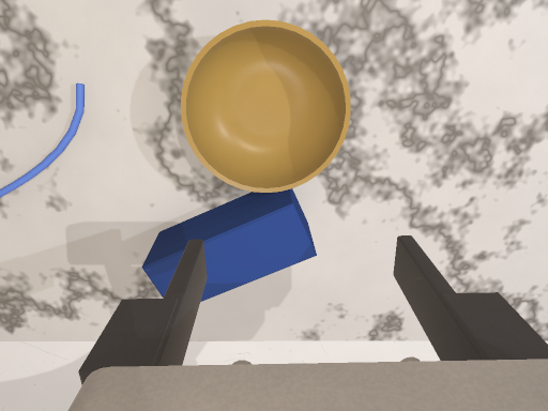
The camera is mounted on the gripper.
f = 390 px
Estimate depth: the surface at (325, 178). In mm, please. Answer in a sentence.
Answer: From the lens, the surface at (325, 178) is about 269 mm away.
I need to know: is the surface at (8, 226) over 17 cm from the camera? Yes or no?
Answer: Yes.
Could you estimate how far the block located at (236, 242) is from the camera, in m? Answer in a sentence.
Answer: The depth of the block located at (236, 242) is 0.230 m.
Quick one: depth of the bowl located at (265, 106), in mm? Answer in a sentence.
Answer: The distance between the lens and the bowl located at (265, 106) is 244 mm.
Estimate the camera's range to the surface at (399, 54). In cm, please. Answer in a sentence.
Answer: The surface at (399, 54) sits 23.8 cm from the camera.
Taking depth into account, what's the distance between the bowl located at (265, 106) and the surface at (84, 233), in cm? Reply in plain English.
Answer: Straight-line distance, the bowl located at (265, 106) to the surface at (84, 233): 16.0 cm.
